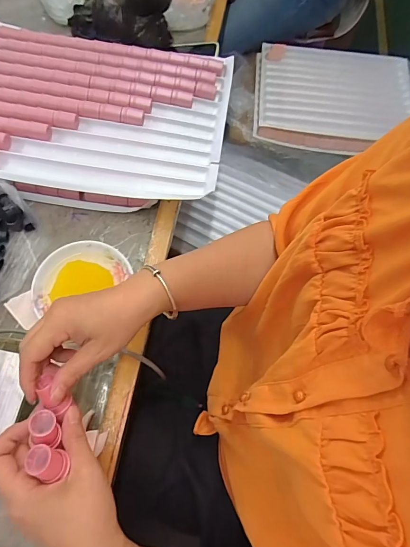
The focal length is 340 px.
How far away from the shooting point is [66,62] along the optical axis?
0.55m

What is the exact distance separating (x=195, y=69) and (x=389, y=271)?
1.658 ft

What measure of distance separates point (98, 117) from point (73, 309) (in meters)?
0.37

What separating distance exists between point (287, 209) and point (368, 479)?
246 mm

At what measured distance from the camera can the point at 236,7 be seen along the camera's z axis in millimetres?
980

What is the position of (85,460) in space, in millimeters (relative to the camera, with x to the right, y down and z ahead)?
(-98, 150, 273)

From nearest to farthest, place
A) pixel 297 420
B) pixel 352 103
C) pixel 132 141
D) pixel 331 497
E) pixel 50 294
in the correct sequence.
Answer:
pixel 331 497, pixel 297 420, pixel 50 294, pixel 132 141, pixel 352 103

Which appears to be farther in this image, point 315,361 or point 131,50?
point 131,50

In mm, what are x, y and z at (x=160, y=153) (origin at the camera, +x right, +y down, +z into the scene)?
(-70, -184, 510)

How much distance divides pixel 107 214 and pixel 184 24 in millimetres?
466

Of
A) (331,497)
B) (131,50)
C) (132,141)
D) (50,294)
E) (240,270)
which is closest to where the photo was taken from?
(331,497)

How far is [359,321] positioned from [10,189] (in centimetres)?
46.0

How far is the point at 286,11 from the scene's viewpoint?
998 mm

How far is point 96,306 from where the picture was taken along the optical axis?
0.944 ft

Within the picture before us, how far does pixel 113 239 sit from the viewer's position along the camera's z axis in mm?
515

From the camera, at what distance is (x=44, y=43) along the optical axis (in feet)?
1.82

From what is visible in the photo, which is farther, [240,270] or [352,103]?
[352,103]

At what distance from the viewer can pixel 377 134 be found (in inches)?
34.78

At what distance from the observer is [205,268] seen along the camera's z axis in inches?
14.17

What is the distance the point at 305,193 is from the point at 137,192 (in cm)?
22.8

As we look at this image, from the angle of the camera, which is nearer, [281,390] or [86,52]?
[281,390]

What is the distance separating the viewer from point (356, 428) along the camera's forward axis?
0.23 m

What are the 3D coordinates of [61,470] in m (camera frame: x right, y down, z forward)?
(-0.115, 0.156, 0.266)
